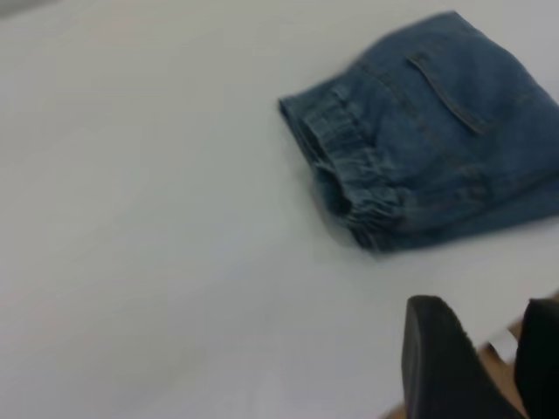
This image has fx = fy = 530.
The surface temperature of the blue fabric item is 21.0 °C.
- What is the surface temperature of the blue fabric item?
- The surface temperature of the blue fabric item is 21.0 °C.
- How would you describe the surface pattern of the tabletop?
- Plain white, without a pattern
- Estimate the camera's range to the point at column 348, row 166. Use millimetres. Tell me briefly.
- Around 487 mm.
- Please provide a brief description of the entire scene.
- A folded piece of blue denim fabric lies on a plain white surface toward the upper right. Dark gripper fingers appear at the lower right, near a brown area beyond the edge of the surface. The remainder of the white surface is empty.
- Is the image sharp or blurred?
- Somewhat blurred
- For this photo, is the point at column 182, row 346 or the pants at column 437, row 140 closer to the camera? Tell me briefly.
- The point at column 182, row 346 is nearer the lens.
